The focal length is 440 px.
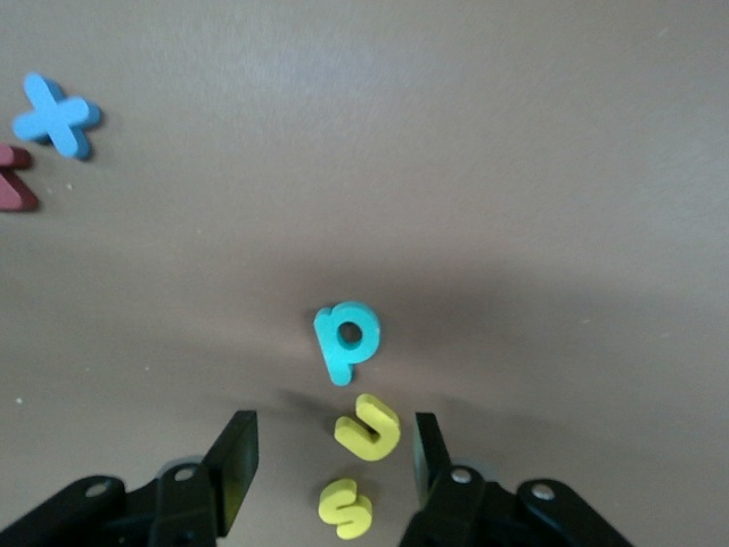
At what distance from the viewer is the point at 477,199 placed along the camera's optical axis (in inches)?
6.80

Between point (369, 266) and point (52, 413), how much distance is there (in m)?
0.16

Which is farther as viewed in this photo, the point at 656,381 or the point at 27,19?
the point at 656,381

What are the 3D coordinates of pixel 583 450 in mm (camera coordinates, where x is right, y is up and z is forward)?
(96, -78, 194)

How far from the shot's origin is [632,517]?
0.20m

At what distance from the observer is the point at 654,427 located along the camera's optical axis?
19.1 cm

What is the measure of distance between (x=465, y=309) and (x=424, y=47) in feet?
0.34

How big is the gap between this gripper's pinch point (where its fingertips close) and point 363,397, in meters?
0.03

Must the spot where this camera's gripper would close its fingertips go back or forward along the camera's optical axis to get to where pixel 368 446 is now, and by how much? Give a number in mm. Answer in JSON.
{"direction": "forward", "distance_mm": 24}

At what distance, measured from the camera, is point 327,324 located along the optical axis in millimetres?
176

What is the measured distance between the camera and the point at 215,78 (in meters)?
0.17

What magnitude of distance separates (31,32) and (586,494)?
0.30 metres

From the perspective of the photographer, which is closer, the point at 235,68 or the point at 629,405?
the point at 235,68

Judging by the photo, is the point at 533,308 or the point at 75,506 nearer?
the point at 75,506

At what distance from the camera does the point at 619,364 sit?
0.18 meters

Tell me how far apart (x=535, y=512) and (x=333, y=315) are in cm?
10.0

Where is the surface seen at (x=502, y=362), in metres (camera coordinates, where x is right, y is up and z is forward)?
(0.057, -0.037, 0.186)

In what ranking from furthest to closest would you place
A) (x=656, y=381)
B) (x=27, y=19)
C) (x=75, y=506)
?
1. (x=656, y=381)
2. (x=27, y=19)
3. (x=75, y=506)

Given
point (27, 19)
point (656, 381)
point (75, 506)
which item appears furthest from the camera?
point (656, 381)

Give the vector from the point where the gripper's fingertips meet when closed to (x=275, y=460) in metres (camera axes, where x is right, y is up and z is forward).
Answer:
(-0.031, -0.024, 0.034)

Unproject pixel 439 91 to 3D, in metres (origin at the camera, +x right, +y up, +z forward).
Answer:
(0.027, 0.069, 0.165)

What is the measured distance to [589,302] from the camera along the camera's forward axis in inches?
7.10

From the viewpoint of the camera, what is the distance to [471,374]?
0.19 metres

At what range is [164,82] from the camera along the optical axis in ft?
0.55

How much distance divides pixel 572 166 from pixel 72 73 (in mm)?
195

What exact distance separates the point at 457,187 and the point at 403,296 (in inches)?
1.91

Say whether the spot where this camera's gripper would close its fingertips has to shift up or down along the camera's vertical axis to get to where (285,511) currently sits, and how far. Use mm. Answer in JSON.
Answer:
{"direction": "down", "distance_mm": 49}
